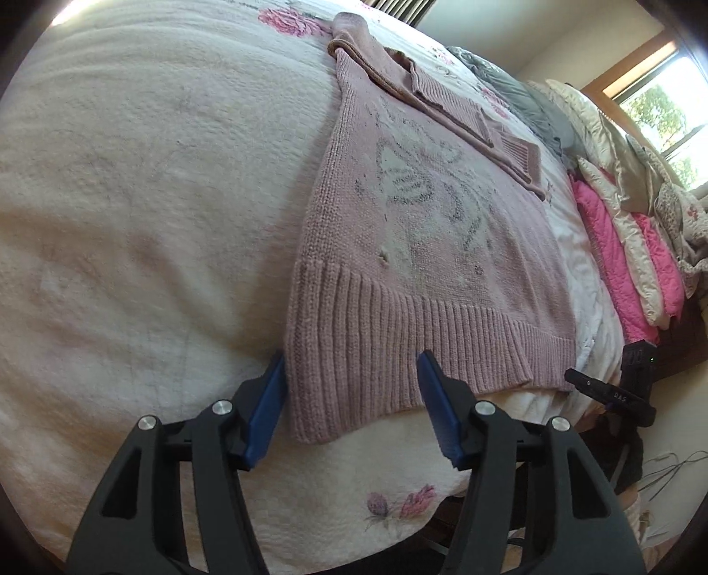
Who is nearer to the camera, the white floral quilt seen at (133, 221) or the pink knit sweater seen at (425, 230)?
The white floral quilt
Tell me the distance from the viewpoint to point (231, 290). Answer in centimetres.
10.3 cm
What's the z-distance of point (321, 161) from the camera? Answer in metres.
0.146 m
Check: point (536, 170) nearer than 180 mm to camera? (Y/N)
N
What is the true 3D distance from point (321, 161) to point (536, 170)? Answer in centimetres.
52.5 cm
